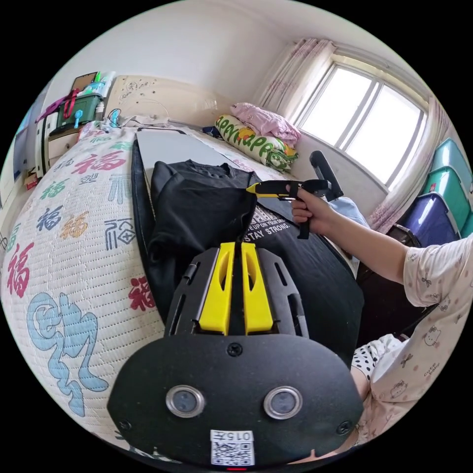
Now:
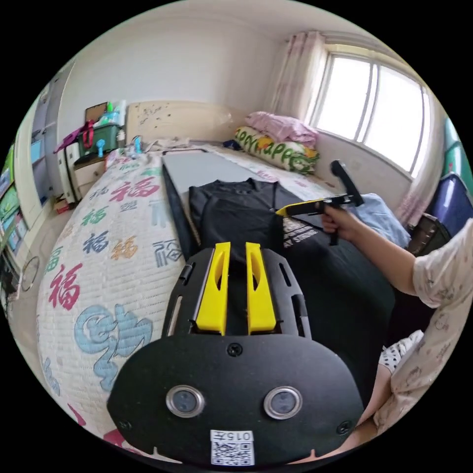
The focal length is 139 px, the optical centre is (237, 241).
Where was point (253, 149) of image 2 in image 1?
[232, 138]
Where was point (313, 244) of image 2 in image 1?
[284, 238]
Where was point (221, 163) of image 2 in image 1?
[197, 146]
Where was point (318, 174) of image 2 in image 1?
[293, 173]
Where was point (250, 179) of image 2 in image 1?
[225, 164]
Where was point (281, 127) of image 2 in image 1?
[265, 121]
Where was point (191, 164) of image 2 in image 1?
[165, 143]
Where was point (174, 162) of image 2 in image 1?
[147, 138]
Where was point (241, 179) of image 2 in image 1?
[216, 163]
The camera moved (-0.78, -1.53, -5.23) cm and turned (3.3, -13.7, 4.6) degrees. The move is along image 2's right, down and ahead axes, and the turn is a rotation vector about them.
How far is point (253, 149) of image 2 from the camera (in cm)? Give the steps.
Match in image 1: (232, 138)
Lens distortion: too large to triangulate
Depth ≈ 183.4 cm
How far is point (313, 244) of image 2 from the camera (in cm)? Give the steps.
Match in image 1: (284, 238)
Lens distortion: too large to triangulate
Depth ≈ 46.7 cm
